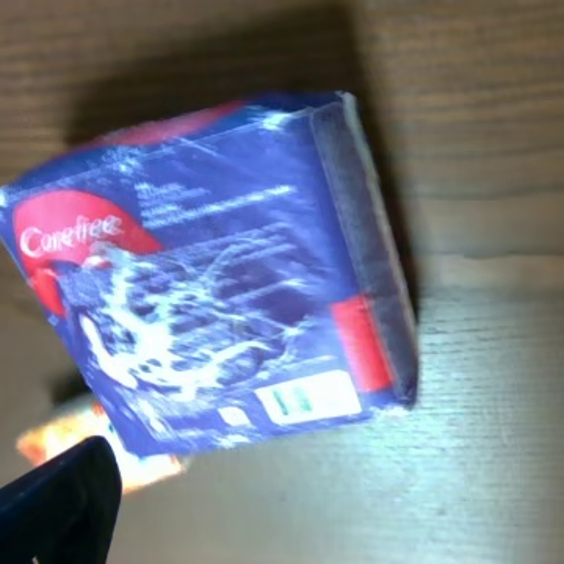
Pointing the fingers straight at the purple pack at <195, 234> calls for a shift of 5 centimetres to the left and 2 centimetres up.
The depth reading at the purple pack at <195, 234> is 16 centimetres.
